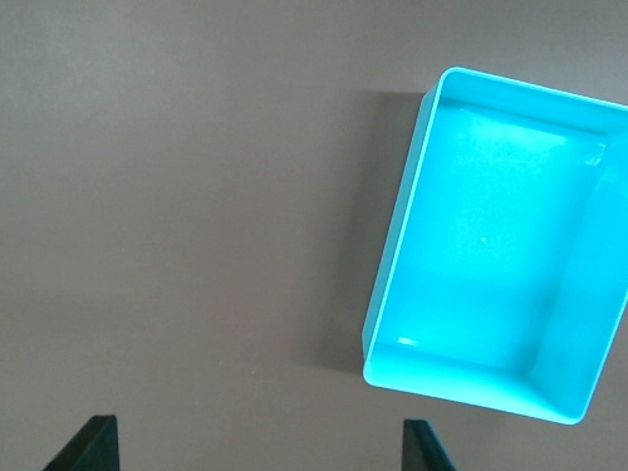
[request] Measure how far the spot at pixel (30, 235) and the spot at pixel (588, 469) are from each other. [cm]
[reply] That's roughly 76.5 cm.
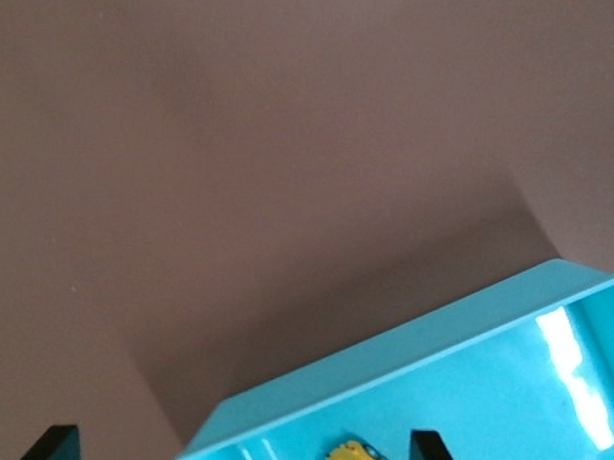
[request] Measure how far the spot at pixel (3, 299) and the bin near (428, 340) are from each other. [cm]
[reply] That's roughly 34.5 cm.
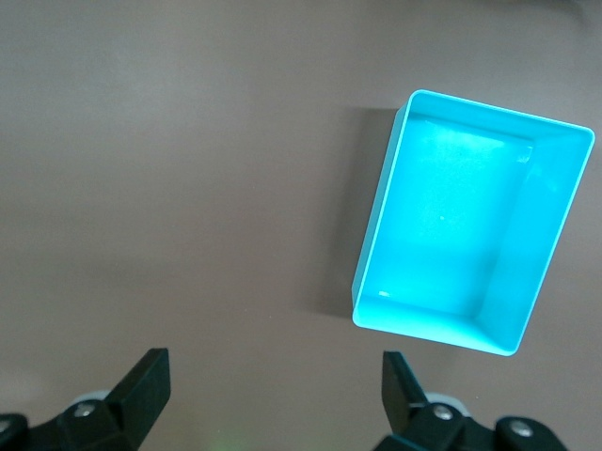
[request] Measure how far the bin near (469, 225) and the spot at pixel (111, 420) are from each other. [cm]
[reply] That's roughly 57.3 cm.
